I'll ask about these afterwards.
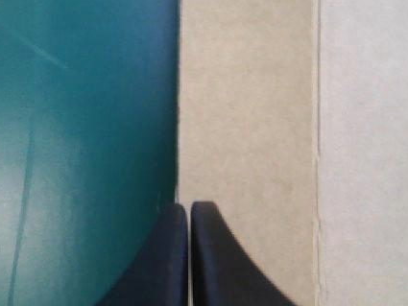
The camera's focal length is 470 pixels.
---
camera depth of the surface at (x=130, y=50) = 25.3 cm
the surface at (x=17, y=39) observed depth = 25.0 cm
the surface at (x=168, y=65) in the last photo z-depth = 25.5 cm
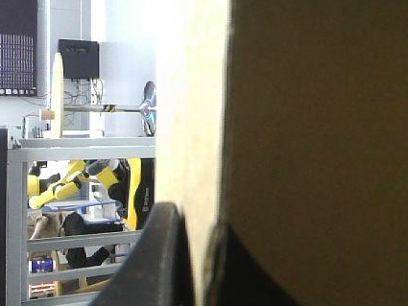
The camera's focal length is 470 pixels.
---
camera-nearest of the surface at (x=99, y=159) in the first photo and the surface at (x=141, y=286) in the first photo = the surface at (x=141, y=286) in the first photo
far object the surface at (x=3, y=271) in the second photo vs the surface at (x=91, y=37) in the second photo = the surface at (x=91, y=37) in the second photo
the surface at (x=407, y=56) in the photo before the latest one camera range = 25.9 cm
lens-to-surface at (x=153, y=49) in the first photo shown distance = 25.4 cm
